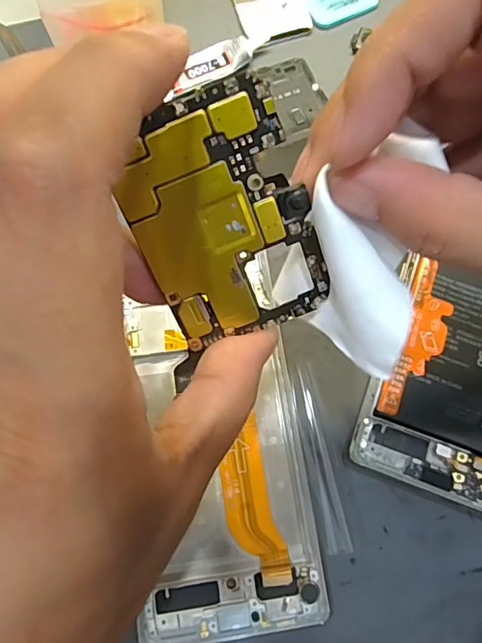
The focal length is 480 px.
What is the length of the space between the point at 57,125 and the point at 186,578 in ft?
0.575

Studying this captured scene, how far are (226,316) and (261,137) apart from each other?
47mm

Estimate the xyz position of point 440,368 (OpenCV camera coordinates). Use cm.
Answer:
(8.5, 2.0, 20.4)

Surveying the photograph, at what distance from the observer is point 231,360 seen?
0.125 m

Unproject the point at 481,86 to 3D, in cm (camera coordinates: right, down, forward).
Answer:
(5.7, -5.6, 11.3)

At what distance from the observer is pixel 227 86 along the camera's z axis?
107 mm

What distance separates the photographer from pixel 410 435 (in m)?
0.201

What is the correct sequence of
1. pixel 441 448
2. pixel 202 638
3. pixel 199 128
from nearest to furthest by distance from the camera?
pixel 199 128 < pixel 202 638 < pixel 441 448

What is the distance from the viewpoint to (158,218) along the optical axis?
117 mm

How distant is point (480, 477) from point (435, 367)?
4.7cm

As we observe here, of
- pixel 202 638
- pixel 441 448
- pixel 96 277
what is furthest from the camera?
pixel 441 448

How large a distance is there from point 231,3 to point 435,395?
235 millimetres

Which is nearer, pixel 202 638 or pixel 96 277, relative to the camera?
pixel 96 277

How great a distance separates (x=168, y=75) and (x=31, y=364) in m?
0.053

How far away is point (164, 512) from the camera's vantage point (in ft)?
0.324

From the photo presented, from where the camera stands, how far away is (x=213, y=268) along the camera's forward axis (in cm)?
12.5

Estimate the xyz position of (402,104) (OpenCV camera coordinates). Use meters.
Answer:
(0.034, -0.045, 0.099)

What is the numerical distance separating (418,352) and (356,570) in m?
0.093

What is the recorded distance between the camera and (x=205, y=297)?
128 millimetres

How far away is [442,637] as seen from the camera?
0.602ft

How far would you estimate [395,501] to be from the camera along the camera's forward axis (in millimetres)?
196

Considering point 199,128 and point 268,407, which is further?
point 268,407

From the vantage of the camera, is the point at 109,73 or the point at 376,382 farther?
the point at 376,382
